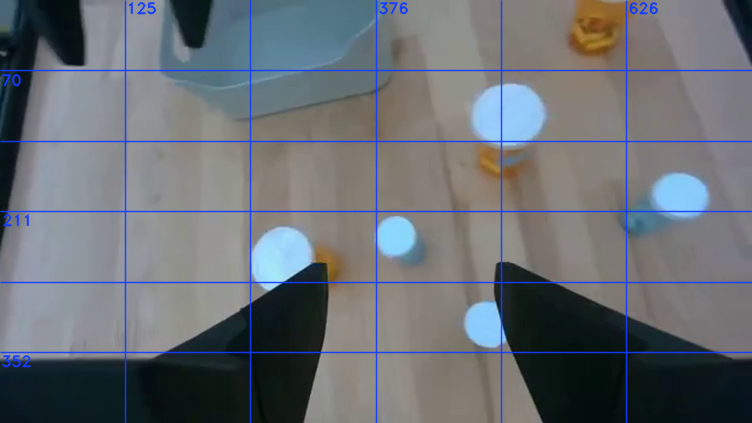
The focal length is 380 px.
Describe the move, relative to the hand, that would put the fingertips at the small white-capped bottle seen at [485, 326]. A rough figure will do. 5 centimetres to the right, 8 centimetres down and 9 centimetres forward from the fingertips.
